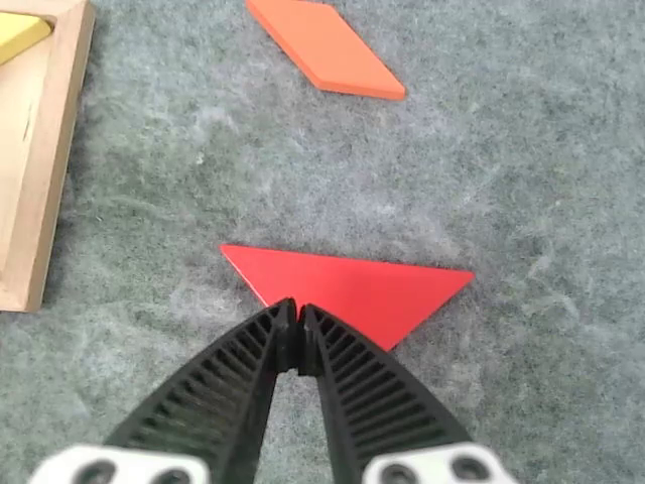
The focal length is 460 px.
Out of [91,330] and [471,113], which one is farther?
[471,113]

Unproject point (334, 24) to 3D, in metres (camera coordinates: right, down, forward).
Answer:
(0.006, -0.085, 0.185)

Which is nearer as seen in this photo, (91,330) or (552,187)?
(91,330)

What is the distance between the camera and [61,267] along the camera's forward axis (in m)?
0.166

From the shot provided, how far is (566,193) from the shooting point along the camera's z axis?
18.6cm

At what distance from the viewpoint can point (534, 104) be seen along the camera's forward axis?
0.634 ft

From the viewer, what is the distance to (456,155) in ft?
0.611

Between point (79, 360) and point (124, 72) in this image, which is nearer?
point (79, 360)

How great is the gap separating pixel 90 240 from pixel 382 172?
114mm

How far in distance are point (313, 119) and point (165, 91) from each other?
0.060m

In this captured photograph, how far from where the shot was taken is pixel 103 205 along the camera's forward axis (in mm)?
172

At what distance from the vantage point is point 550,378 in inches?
6.78

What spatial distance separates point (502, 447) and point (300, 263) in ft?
0.324

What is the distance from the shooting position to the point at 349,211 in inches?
7.06

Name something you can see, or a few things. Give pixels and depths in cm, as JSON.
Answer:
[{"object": "red triangle", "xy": [353, 282], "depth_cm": 16.7}]

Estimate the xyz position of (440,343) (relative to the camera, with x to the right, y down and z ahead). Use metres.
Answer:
(0.046, 0.040, 0.172)

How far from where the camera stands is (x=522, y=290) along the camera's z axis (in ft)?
0.582

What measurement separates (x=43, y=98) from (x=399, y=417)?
169 millimetres
